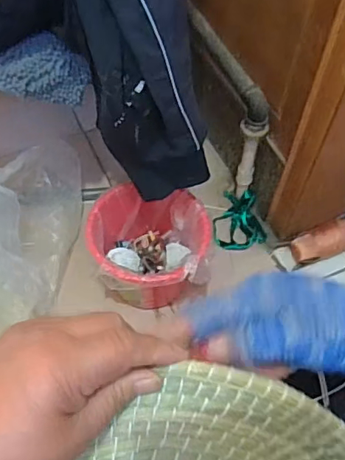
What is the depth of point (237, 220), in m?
1.068
